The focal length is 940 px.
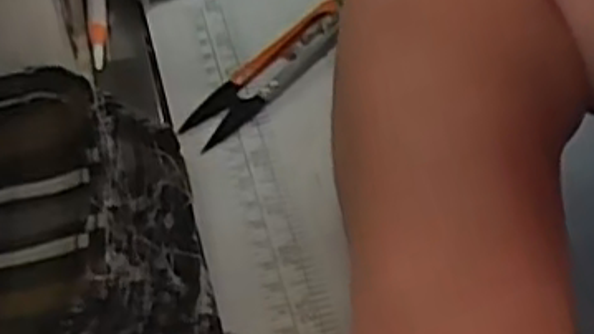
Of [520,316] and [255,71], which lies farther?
[255,71]

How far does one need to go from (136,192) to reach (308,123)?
0.328ft

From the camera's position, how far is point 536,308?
245 mm

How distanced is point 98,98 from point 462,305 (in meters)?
0.145

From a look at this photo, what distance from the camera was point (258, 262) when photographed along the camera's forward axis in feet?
1.130

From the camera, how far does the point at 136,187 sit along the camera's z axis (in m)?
0.315

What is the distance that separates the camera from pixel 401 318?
0.249 meters

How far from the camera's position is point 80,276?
10.62 inches

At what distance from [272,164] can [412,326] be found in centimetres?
14.2

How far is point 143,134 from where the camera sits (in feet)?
1.089

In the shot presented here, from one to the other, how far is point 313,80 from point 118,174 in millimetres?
125

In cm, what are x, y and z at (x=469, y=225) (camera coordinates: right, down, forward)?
(4.9, 1.7, 26.7)

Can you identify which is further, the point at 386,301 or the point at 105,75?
the point at 105,75

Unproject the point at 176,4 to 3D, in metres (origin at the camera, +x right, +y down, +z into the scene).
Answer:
(-0.056, -0.075, 0.436)

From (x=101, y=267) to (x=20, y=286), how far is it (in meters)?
0.024

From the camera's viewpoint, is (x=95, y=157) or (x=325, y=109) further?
(x=325, y=109)

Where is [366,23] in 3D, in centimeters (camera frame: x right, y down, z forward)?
(2.4, -5.0, 33.4)

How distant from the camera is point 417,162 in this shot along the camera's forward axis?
29.5 centimetres

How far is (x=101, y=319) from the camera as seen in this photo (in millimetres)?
264

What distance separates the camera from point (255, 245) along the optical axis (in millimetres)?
349

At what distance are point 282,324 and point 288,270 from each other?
0.075ft

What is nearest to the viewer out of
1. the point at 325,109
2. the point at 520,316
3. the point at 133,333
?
the point at 520,316

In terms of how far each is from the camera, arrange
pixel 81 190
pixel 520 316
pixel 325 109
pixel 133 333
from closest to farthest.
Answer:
pixel 520 316 < pixel 133 333 < pixel 81 190 < pixel 325 109
